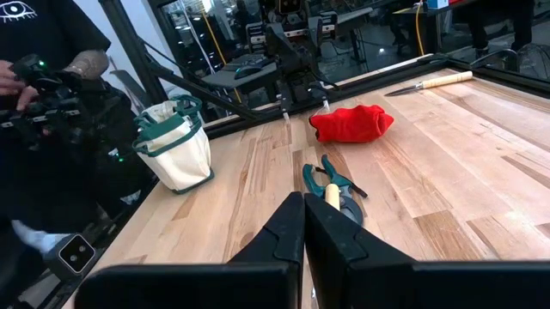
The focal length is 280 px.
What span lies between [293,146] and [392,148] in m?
0.197

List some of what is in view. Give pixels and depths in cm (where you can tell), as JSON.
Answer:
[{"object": "bag", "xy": [176, 147]}, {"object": "shears", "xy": [351, 207], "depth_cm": 34.3}]

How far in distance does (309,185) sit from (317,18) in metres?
0.340

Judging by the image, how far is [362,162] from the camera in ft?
1.428

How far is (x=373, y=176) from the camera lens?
15.52 inches

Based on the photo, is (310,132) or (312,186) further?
(310,132)

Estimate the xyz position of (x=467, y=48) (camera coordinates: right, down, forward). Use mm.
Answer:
(2023, -1141, 2963)

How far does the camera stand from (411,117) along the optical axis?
1.693 ft

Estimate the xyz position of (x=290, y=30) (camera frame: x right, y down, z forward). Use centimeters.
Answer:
(2.1, -24.7, 55.3)

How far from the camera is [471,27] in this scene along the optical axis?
100.80 inches

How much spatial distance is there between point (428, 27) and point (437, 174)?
2748mm

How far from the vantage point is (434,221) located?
29.0cm

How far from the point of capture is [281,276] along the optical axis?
0.112ft

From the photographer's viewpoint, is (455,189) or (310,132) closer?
(455,189)

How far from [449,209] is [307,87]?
0.493m

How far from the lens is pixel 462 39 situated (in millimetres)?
2941

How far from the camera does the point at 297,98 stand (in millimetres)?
723

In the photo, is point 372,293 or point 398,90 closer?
point 372,293
